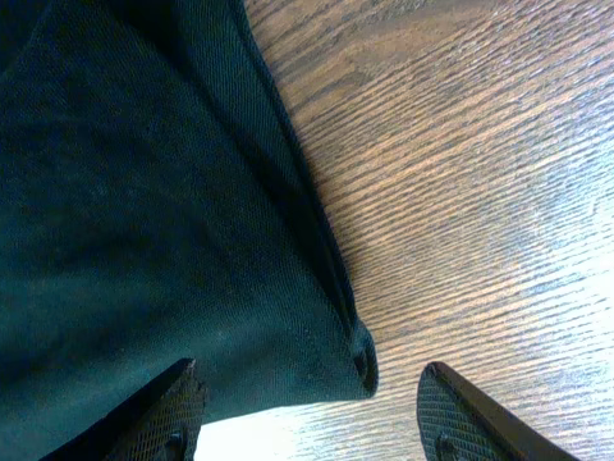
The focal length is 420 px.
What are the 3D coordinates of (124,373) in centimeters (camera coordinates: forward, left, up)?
(16.6, 7.3, -5.7)

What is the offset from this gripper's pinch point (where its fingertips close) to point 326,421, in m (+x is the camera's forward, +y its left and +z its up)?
(0.057, -0.007, -0.036)

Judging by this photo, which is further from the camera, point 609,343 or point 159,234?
point 159,234

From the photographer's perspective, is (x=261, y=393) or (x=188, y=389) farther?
(x=261, y=393)

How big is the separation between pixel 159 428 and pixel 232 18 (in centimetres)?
10.2

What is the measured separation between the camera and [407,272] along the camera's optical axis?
12.5 centimetres

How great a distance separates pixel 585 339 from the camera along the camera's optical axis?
0.381 feet

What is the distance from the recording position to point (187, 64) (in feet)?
0.40

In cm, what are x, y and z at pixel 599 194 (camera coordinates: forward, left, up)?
(10.4, -7.4, 0.9)

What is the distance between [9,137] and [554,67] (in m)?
0.17

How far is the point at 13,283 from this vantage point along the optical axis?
16.5cm

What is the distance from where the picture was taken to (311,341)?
13.9 centimetres

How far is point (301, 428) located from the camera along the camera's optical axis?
0.514 ft

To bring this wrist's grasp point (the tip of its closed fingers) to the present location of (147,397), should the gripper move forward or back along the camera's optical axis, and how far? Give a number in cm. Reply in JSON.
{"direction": "back", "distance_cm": 2.3}

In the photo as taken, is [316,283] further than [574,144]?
Yes

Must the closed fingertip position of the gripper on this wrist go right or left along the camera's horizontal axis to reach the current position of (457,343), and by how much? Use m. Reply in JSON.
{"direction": "right", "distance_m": 0.046}

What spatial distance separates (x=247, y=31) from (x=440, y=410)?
105 millimetres

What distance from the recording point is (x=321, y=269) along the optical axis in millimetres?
132

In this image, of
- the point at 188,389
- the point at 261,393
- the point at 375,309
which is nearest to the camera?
the point at 188,389

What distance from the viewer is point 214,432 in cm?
17.1

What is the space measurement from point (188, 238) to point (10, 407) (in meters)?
0.13

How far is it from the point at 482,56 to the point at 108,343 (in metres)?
0.16

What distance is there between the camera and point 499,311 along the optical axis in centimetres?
12.1

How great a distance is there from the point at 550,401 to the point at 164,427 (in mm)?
113

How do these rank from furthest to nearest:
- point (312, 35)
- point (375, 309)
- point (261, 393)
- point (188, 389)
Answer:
point (261, 393), point (375, 309), point (312, 35), point (188, 389)

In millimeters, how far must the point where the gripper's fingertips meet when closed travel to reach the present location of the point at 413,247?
50

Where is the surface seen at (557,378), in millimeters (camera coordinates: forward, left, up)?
(122, -74, -44)
